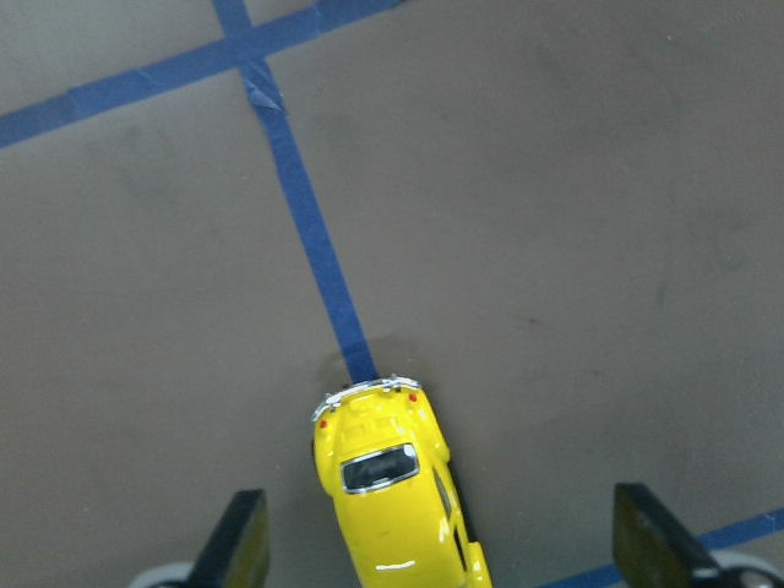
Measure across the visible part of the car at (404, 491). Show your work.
Actual size ≈ 4.3 cm
Edges: (336, 514), (452, 476)
Size in the image = √((452 - 336)² + (514 - 476)²) = 122 px
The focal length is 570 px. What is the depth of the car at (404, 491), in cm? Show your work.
Depth = focal length · actual size / size in the image = 570 · 4.3 / 122 = 20.1 cm
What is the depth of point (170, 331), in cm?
21.1
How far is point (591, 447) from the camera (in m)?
0.222
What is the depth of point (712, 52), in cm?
19.4
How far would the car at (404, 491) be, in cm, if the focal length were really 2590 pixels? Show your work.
Depth = focal length · actual size / size in the image = 2590 · 4.3 / 122 = 91.3 cm
